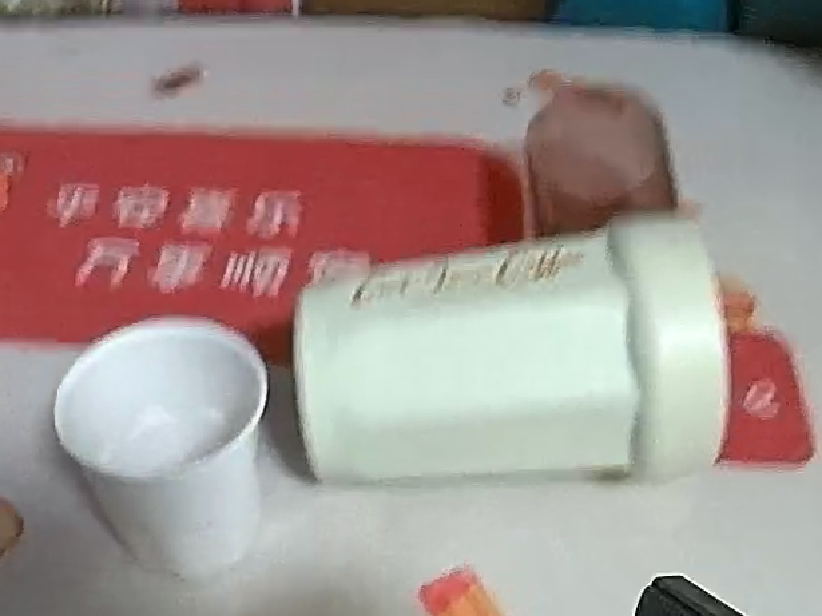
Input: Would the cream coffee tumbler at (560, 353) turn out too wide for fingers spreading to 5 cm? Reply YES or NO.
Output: YES.
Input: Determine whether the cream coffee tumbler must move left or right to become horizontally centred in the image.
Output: left
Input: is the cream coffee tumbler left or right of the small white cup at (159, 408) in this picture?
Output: right
